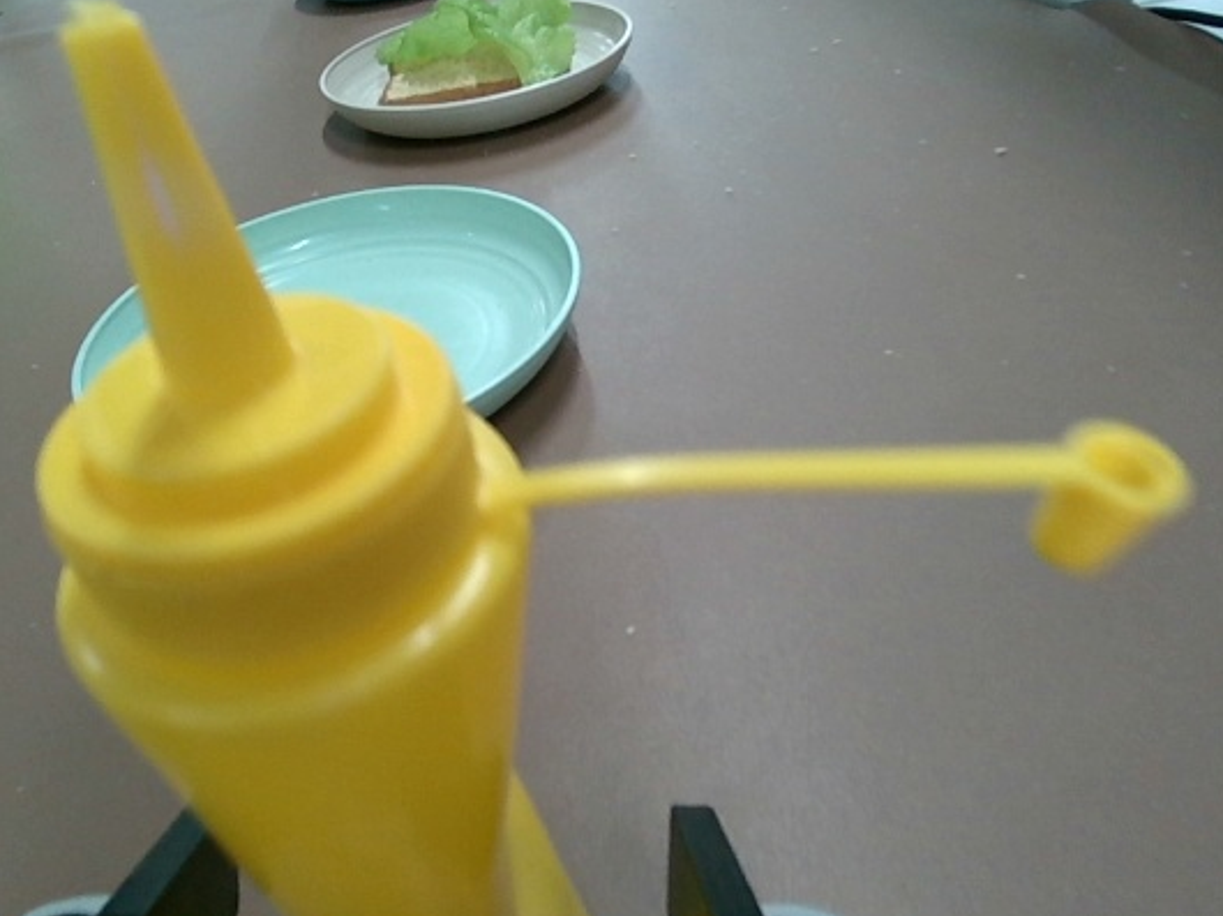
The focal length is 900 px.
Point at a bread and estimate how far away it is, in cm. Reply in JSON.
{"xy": [458, 79], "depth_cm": 53.5}
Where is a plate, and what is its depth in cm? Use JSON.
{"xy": [474, 264], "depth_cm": 38.7}
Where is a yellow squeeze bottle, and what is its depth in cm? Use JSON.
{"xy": [289, 610], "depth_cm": 6.8}
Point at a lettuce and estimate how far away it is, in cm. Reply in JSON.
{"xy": [524, 24], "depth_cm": 53.7}
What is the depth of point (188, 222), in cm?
7.6
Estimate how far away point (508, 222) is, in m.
0.39
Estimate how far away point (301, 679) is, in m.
0.07
